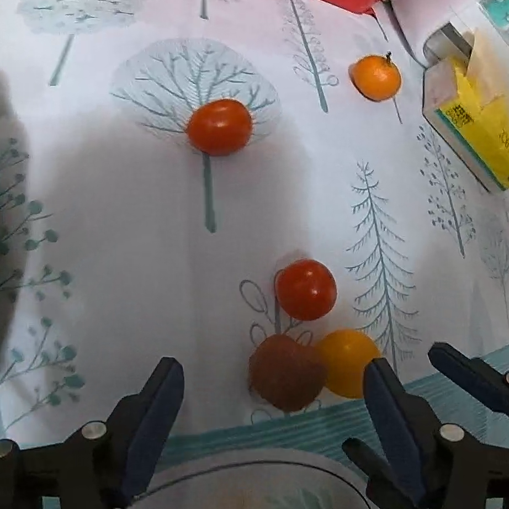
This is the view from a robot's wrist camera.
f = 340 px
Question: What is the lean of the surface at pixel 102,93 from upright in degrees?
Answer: 90°

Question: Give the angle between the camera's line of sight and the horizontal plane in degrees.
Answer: 59°

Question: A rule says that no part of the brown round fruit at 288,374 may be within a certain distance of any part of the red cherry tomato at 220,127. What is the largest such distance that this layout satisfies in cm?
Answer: 9 cm

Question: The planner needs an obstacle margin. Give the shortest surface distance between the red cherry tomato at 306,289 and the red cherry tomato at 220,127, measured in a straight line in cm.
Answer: 6 cm

